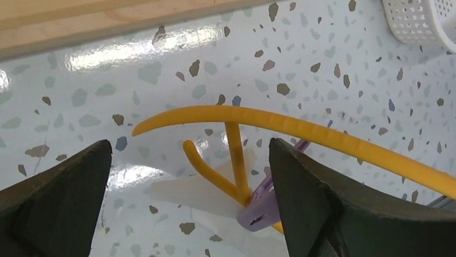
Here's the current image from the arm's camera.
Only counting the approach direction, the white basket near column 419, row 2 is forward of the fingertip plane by 28 centimetres.
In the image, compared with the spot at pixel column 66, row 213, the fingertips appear higher.
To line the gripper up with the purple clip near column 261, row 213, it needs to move 4 centimetres right.
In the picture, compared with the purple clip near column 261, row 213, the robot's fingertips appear higher.
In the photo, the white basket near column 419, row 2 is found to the right of the gripper.
